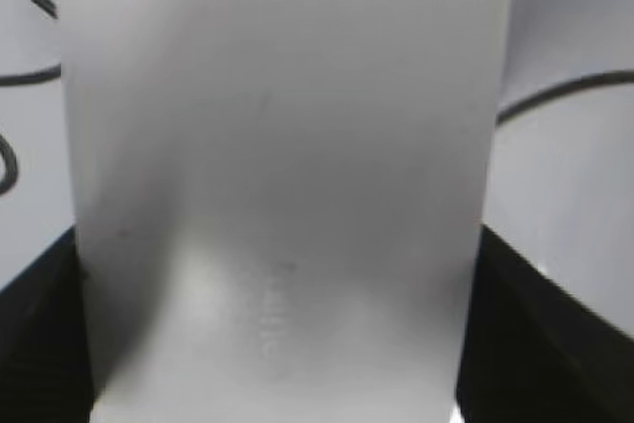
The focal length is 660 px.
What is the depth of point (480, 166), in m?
0.099
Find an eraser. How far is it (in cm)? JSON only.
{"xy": [278, 94], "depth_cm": 9.5}
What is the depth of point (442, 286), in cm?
10.4
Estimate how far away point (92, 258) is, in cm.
10.1
